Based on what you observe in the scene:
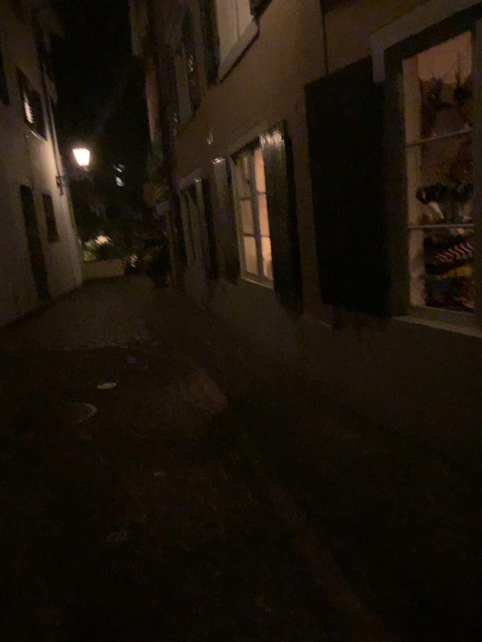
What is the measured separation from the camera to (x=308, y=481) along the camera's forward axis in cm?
304

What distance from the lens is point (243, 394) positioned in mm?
4738

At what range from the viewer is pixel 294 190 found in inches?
171

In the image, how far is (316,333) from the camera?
435 centimetres

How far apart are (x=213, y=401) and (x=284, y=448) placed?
124 centimetres

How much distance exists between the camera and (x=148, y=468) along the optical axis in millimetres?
3465

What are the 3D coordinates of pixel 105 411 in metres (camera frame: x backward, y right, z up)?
(-4.70, -1.18, -0.85)

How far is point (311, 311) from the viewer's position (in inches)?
169

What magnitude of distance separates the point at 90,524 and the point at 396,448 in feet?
5.99

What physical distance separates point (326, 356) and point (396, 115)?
1868mm

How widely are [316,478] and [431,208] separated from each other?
5.62 feet

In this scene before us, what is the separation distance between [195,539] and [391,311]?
1763mm

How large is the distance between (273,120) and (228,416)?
2495 mm

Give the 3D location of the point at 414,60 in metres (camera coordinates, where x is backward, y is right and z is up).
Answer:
(-3.26, 1.06, 1.55)

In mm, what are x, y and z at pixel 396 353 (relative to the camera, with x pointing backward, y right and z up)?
(-3322, 972, -246)

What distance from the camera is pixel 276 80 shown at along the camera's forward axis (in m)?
4.41

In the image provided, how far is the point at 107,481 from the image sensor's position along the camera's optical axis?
335cm

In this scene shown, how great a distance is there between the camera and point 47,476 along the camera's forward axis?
3.54m
